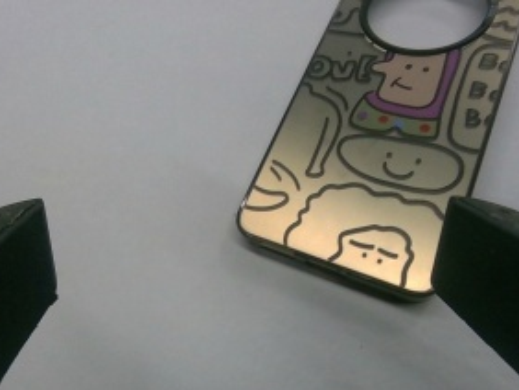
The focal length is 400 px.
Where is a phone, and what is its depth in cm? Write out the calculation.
Position in the image: (374, 155)
Edge pixels: (298, 86), (481, 156)
Size in pixels = sqrt((481 - 298)**2 + (156 - 86)**2) = 196 px
Physical size ~ 7.8 cm
Distance = focal length * physical size / size in pixels = 400 * 7.8 / 196 = 15.9 cm
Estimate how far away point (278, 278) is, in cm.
15.5
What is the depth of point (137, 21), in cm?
24.9
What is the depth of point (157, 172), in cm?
19.4
